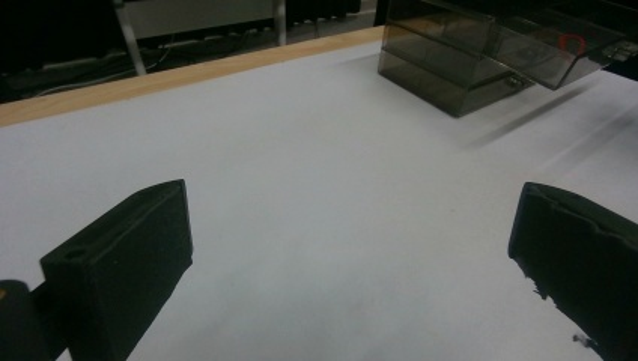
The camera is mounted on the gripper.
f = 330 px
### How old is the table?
I can't tell the table's age from a photo.

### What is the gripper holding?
Nothing

### Could you tell me how far apart the box near (452,68) and the spot at pixel (191,179) really are?
284 mm

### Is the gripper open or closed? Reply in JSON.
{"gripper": "open"}

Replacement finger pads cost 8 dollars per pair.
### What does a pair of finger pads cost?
8 dollars

### What is the distance between the camera and the box near (452,68)?
345 mm

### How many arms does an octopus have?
An octopus has eight arms.

### quick q: the spot at pixel (227,271) under 100 mm from the cam?
No

